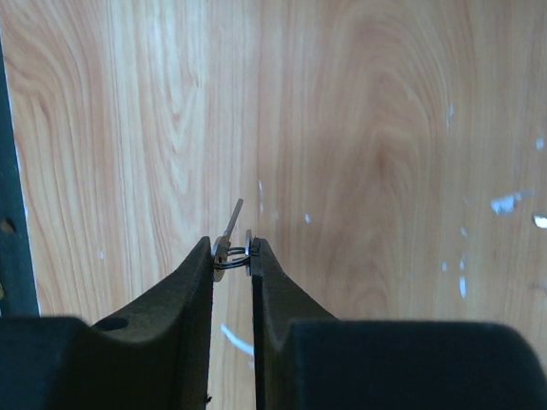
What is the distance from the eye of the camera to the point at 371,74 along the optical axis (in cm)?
17.3

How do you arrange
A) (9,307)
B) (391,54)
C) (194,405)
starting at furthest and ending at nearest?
(9,307), (391,54), (194,405)

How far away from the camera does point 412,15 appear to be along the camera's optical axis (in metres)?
0.167

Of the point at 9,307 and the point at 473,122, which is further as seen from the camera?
the point at 9,307

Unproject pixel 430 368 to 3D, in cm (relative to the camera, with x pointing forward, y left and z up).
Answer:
(3.3, -1.2, -1.3)

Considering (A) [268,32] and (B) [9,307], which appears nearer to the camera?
(A) [268,32]

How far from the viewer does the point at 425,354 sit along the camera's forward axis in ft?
0.110

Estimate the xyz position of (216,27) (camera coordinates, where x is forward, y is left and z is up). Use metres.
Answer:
(0.171, 0.024, 0.076)

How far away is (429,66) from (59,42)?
0.161 metres

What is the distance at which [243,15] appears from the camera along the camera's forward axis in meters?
0.169

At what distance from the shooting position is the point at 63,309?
0.208 m

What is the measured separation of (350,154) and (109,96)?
0.111 metres

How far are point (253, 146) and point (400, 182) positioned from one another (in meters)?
0.067

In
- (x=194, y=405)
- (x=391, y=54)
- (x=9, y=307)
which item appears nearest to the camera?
(x=194, y=405)

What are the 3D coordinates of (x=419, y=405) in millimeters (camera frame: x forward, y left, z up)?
(31, -11, -15)

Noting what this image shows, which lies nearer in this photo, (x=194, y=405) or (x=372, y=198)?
(x=194, y=405)

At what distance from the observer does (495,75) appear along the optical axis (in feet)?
0.561

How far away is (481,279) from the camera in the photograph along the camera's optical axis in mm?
193

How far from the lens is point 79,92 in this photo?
0.592ft

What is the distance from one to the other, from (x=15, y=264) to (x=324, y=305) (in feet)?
0.564

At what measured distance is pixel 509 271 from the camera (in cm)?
19.1

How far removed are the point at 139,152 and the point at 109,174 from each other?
1.8 cm
